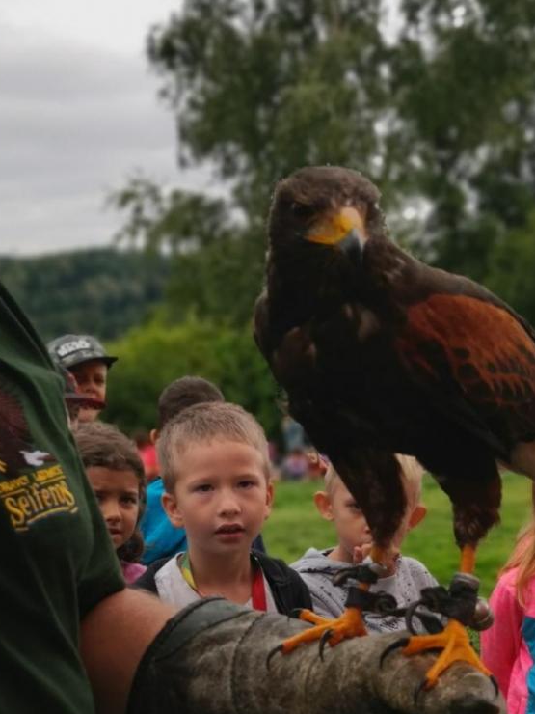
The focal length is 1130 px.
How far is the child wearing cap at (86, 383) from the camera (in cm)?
421.9
